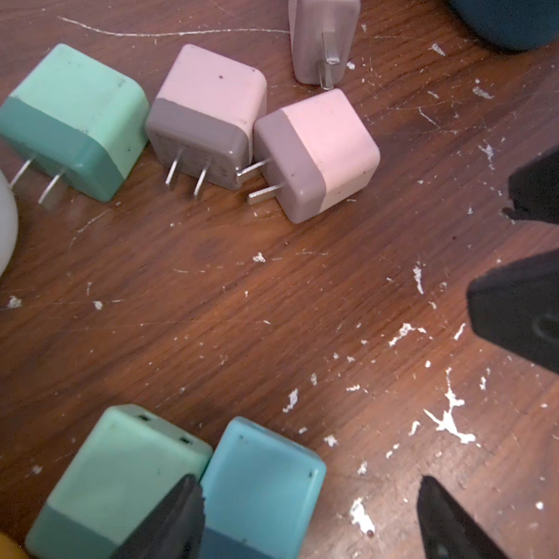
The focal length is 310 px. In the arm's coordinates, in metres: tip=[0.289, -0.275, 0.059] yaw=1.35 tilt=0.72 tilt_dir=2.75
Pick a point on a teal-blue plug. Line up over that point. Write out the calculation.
Teal-blue plug: at (259, 483)
Where the gripper would land: (298, 468)
Gap right in the image ≈ -0.013 m
Gap up in the image ≈ -0.004 m
Image right, in the arm's axes = (cos(yaw), sin(yaw)) = (cos(1.35), sin(1.35)) = (0.219, 0.976)
Image up, in the arm's axes = (-sin(yaw), cos(yaw)) = (-0.976, 0.219)
Move = gap right · image right + gap up · image up = -0.013 · (0.219, 0.976) + (-0.004) · (-0.976, 0.219) = (0.001, -0.014) m
Goal = tip + move = (0.289, -0.275) + (0.001, -0.014) = (0.290, -0.289) m
Distance to move = √(0.001² + (-0.014)²) = 0.014 m
Lined up already (within 0.02 m)? 0.014 < 0.02, so yes
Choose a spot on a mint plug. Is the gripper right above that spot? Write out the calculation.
Mint plug: at (75, 122)
Where the gripper would land: (298, 468)
Gap right in the image ≈ -0.091 m
Gap up in the image ≈ 0.121 m
Image right, in the arm's axes = (cos(yaw), sin(yaw)) = (cos(1.35), sin(1.35)) = (0.219, 0.976)
Image up, in the arm's axes = (-sin(yaw), cos(yaw)) = (-0.976, 0.219)
Move = gap right · image right + gap up · image up = -0.091 · (0.219, 0.976) + 0.121 · (-0.976, 0.219) = (-0.138, -0.062) m
Goal = tip + move = (0.289, -0.275) + (-0.138, -0.062) = (0.151, -0.337) m
Distance to move = √((-0.138)² + (-0.062)²) = 0.151 m
Lined up (within 0.02 m)? 0.151 ≥ 0.02, so no
